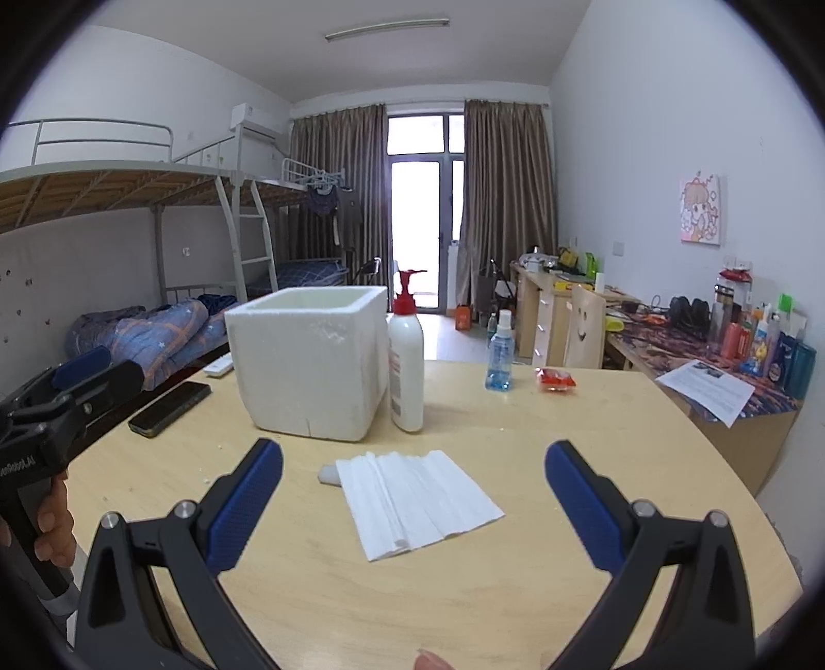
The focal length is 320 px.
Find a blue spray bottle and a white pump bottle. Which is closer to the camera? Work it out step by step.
Blue spray bottle: at (499, 356), depth ~ 48.5 cm
White pump bottle: at (406, 361), depth ~ 36.0 cm
Compare the depths: 36.0 < 48.5
Closer: white pump bottle
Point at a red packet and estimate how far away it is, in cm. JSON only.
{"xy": [556, 380], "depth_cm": 47.9}
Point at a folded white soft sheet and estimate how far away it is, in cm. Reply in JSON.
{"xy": [418, 503], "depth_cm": 27.0}
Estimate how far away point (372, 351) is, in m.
0.39
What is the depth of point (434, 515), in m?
0.26
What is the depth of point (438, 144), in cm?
328.3
